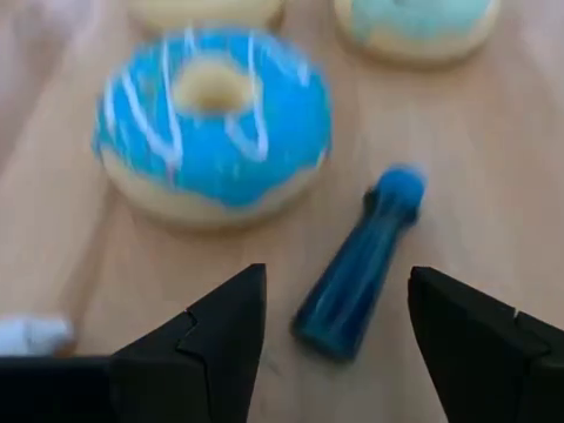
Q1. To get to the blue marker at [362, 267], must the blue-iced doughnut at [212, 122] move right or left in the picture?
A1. right

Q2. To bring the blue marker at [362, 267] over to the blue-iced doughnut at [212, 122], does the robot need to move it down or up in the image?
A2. up

